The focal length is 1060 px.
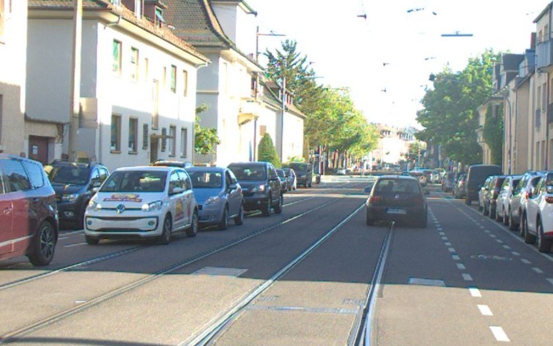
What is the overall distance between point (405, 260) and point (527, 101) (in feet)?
156

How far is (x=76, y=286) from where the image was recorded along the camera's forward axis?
519 inches

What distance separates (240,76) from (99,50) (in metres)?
32.5

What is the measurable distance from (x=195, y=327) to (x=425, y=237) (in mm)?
15449

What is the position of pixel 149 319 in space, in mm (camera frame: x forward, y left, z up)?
(10510, 1253, -1379)

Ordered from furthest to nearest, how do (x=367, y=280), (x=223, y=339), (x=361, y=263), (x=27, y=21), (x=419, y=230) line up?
(x=27, y=21) → (x=419, y=230) → (x=361, y=263) → (x=367, y=280) → (x=223, y=339)

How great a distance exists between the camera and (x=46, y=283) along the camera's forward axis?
13.5 metres

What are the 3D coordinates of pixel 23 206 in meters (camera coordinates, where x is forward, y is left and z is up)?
(14.94, 3.53, -0.44)

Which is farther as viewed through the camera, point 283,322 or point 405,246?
point 405,246

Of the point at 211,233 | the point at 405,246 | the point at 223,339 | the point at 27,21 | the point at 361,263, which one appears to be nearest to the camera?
the point at 223,339

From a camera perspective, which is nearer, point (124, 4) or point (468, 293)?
point (468, 293)

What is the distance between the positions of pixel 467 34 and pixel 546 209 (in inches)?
1335

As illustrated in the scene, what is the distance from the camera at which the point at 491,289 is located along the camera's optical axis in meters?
14.3

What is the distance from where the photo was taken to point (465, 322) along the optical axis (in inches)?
431

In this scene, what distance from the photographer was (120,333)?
381 inches

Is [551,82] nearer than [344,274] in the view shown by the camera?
No

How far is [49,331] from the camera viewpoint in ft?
31.7

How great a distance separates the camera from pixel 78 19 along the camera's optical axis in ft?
119

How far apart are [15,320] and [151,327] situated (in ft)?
4.49

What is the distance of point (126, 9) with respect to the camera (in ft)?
140

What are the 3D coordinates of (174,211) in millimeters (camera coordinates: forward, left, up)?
(20939, 2004, -727)

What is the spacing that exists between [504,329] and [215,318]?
9.57 ft

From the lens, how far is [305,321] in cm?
1060
